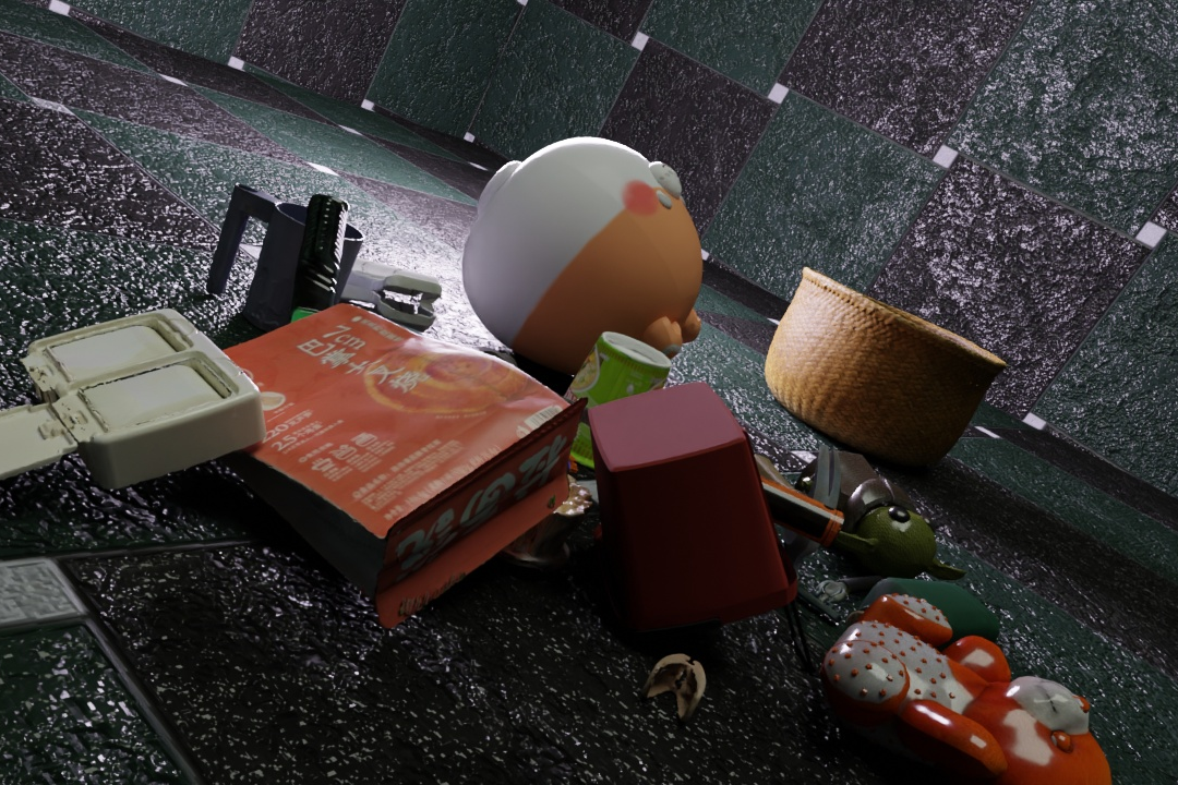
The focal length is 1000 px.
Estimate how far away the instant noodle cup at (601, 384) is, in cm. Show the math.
Opposite edges: (643, 342), (572, 459)
Real size ~ 12.5 cm
Size in the image = sqrt((643 - 572)**2 + (459 - 342)**2) = 137 px
Distance = focal length * real size / size in the image = 1000 * 12.5 / 137 = 91.2 cm
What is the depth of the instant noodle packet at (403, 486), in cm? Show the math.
Opposite edges: (280, 328), (501, 551)
Real size ~ 19.0 cm
Size in the image = sqrt((501 - 280)**2 + (551 - 328)**2) = 314 px
Distance = focal length * real size / size in the image = 1000 * 19.0 / 314 = 60.5 cm
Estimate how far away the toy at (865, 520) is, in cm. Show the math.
Opposite edges: (783, 535), (963, 571)
Real size ~ 17.6 cm
Size in the image = sqrt((963 - 783)**2 + (571 - 535)**2) = 184 px
Distance = focal length * real size / size in the image = 1000 * 17.6 / 184 = 95.7 cm
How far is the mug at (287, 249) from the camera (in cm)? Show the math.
Opposite edges: (217, 243), (344, 287)
Real size ~ 12.0 cm
Size in the image = sqrt((344 - 217)**2 + (287 - 243)**2) = 134 px
Distance = focal length * real size / size in the image = 1000 * 12.0 / 134 = 89.6 cm
